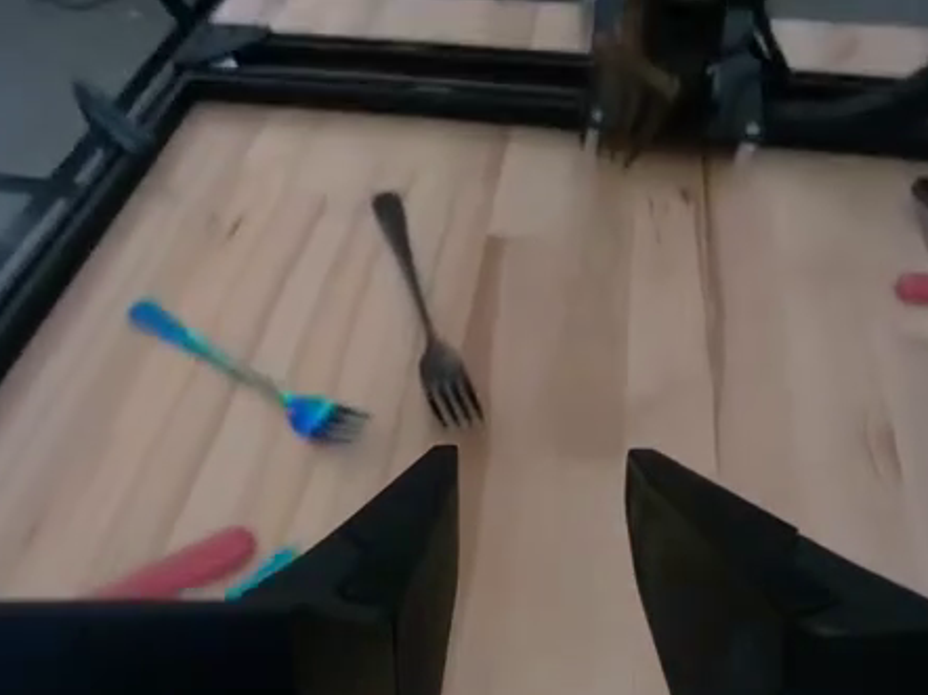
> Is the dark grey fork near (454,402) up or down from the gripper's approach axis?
Down
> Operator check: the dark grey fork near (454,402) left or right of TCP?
Left
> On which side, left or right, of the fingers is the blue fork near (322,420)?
Left
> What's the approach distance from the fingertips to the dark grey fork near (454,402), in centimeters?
23.5 cm
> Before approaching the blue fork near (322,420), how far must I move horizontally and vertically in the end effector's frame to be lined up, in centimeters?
10.1 cm left and 9.0 cm down
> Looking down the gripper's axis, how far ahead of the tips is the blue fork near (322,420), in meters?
0.222 m
